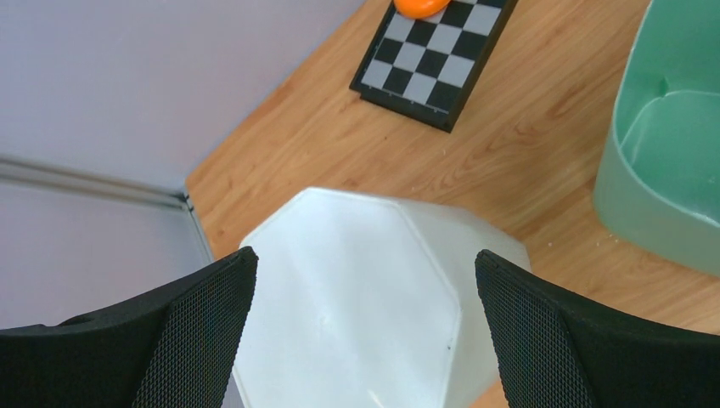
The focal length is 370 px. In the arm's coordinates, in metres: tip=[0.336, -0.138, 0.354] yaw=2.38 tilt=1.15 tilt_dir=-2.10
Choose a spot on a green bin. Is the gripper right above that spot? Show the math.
Green bin: at (658, 174)
Going straight down, the gripper lands at: (404, 261)
Offset right in the image ≈ 0.177 m
Offset up in the image ≈ 0.111 m
Image right, in the arm's axes = (cos(yaw), sin(yaw)) = (cos(2.38), sin(2.38)) = (-0.724, 0.690)
Image up, in the arm's axes = (-sin(yaw), cos(yaw)) = (-0.690, -0.724)
Move = offset right × image right + offset up × image up = 0.177 × (-0.724, 0.690) + 0.111 × (-0.690, -0.724) = (-0.205, 0.042) m
New position = tip + move = (0.336, -0.138) + (-0.205, 0.042) = (0.131, -0.096) m
Distance to move = √((-0.205)² + 0.042²) = 0.209 m
Lined up (within 0.02 m)? 0.209 ≥ 0.02, so no
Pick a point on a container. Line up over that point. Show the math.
Container: at (396, 269)
Going straight down, the gripper lands at: (404, 261)
Offset right in the image ≈ -0.004 m
Offset up in the image ≈ -0.004 m
Image right, in the arm's axes = (cos(yaw), sin(yaw)) = (cos(2.38), sin(2.38)) = (-0.724, 0.690)
Image up, in the arm's axes = (-sin(yaw), cos(yaw)) = (-0.690, -0.724)
Move = offset right × image right + offset up × image up = -0.004 × (-0.724, 0.690) + (-0.004) × (-0.690, -0.724) = (0.006, 0.000) m
New position = tip + move = (0.336, -0.138) + (0.006, 0.000) = (0.342, -0.138) m
Distance to move = √(0.006² + 0.000²) = 0.006 m
Lined up to begin with (within 0.02 m)? 0.006 < 0.02, so yes
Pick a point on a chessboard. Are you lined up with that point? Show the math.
Chessboard: at (424, 63)
Going straight down, the gripper lands at: (404, 261)
Offset right in the image ≈ -0.063 m (measured in the arm's xy plane; from this camera angle, the point appears right of the landing spot)
Offset up in the image ≈ 0.281 m
Image right, in the arm's axes = (cos(yaw), sin(yaw)) = (cos(2.38), sin(2.38)) = (-0.724, 0.690)
Image up, in the arm's axes = (-sin(yaw), cos(yaw)) = (-0.690, -0.724)
Move = offset right × image right + offset up × image up = -0.063 × (-0.724, 0.690) + 0.281 × (-0.690, -0.724) = (-0.148, -0.247) m
New position = tip + move = (0.336, -0.138) + (-0.148, -0.247) = (0.188, -0.385) m
Distance to move = √((-0.148)² + (-0.247)²) = 0.288 m
Lined up (within 0.02 m)? 0.288 ≥ 0.02, so no
